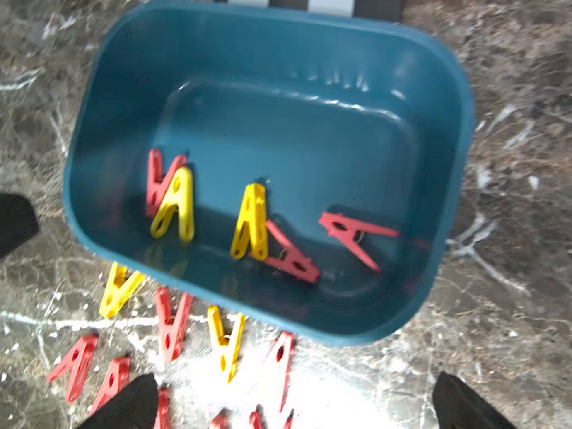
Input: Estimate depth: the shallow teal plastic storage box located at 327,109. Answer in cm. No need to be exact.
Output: 22 cm
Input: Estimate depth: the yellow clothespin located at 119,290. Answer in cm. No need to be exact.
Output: 24 cm
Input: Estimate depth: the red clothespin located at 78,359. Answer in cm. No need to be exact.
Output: 25 cm
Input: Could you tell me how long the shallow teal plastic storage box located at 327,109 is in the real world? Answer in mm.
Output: 243 mm
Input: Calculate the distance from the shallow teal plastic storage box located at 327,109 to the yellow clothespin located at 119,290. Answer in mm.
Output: 225 mm
